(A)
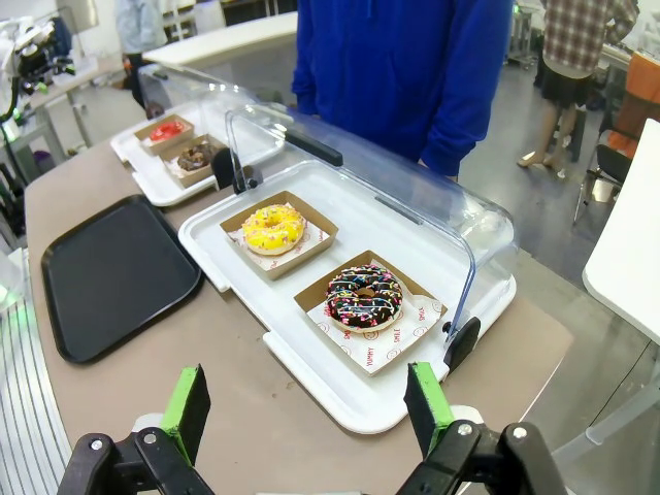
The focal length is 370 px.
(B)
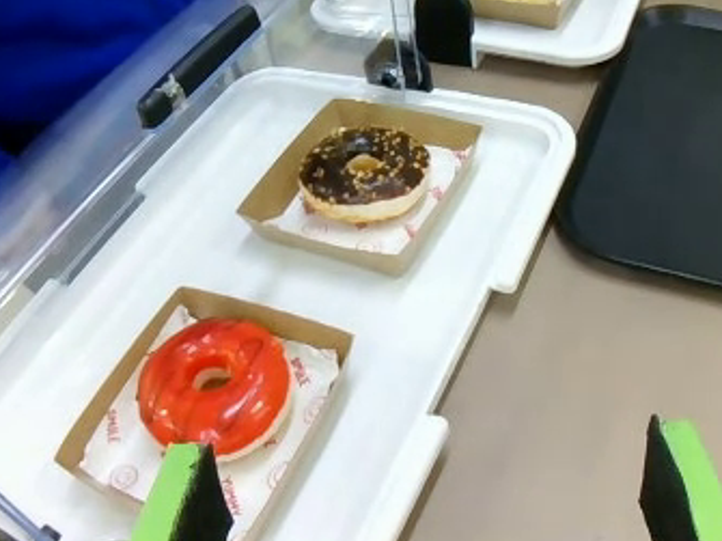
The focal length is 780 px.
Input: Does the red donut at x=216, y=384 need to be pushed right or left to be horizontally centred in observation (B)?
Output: right
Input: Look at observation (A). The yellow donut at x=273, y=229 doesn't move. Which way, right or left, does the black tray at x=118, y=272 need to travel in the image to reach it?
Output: right
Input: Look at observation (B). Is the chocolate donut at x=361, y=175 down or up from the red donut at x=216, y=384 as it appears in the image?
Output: up
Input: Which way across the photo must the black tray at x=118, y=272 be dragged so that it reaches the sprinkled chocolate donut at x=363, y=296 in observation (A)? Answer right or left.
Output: right
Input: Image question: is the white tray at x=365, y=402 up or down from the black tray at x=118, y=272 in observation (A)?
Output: down
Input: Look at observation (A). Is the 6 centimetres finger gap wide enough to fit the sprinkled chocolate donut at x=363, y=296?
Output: no
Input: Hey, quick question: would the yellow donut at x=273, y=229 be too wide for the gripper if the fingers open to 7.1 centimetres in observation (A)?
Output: yes
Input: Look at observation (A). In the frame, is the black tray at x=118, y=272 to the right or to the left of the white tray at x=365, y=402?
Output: left
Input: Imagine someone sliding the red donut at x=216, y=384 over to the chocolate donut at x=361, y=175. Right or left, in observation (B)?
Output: right
